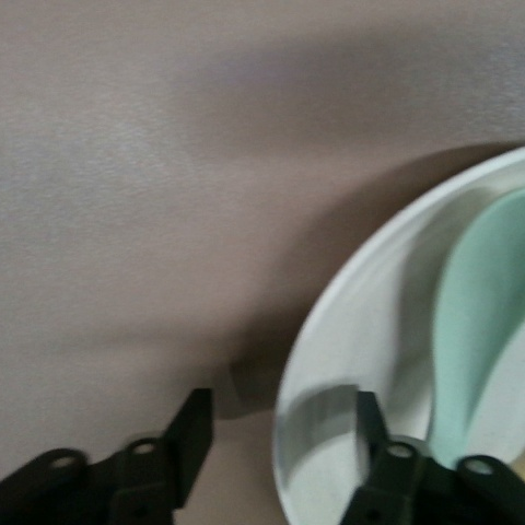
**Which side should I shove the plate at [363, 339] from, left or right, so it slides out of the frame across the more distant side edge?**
Right

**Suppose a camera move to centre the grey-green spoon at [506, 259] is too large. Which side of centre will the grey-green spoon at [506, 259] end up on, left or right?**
Left

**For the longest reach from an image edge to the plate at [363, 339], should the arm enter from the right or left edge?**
Left

